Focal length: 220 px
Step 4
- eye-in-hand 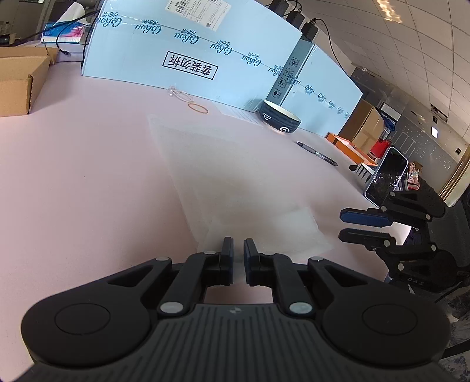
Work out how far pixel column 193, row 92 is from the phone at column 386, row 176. 20.5 in
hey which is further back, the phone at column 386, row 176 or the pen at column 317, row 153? The pen
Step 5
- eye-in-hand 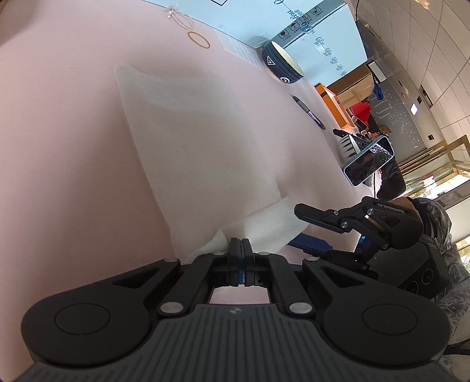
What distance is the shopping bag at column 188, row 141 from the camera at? 7.4 in
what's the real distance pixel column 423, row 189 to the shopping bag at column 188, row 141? 211.8 in
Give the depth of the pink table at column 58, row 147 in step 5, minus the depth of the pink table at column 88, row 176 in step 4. -2.2 in
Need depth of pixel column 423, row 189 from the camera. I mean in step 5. 139.8 in
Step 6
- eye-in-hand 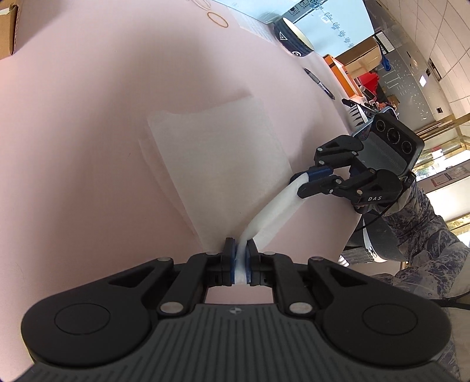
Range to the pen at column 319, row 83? 19.4 in
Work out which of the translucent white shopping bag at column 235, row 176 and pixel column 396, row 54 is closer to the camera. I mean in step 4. The translucent white shopping bag at column 235, row 176
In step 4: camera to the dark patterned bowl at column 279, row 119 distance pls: 20.1 in
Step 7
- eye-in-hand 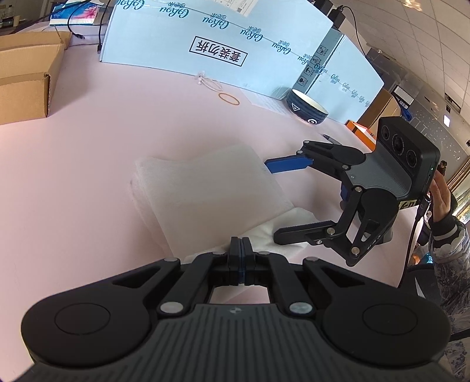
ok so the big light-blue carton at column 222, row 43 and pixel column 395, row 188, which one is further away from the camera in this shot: The big light-blue carton at column 222, row 43
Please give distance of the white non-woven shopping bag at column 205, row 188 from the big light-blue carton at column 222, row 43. 13.9 in
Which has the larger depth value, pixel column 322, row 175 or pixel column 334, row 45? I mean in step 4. Pixel column 334, row 45
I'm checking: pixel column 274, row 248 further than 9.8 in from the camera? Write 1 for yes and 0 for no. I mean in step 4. 0
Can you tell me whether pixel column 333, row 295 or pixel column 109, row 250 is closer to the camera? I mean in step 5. Pixel column 333, row 295
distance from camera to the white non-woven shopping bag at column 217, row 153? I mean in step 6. 7.6 in
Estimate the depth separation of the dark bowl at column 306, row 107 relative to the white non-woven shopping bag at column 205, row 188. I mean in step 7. 10.7 in
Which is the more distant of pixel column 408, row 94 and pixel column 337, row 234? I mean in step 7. Pixel column 408, row 94
